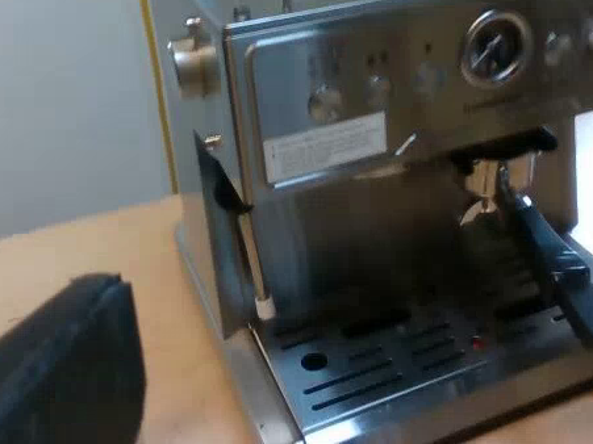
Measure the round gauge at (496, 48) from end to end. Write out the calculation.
Actual span ≈ 4.3 cm
Opposite edges: (489, 87), (503, 12)
Apparent span = √((503 − 489)² + (87 − 12)²) = 76 px
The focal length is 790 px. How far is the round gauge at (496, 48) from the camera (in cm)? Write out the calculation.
Distance = focal length × actual span / apparent span = 790 × 4.3 / 76 = 44.7 cm
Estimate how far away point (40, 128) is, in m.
1.197
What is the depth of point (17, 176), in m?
1.211
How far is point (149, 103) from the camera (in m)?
1.253
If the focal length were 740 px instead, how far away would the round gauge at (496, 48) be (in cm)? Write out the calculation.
Distance = focal length × actual span / apparent span = 740 × 4.3 / 76 = 41.9 cm
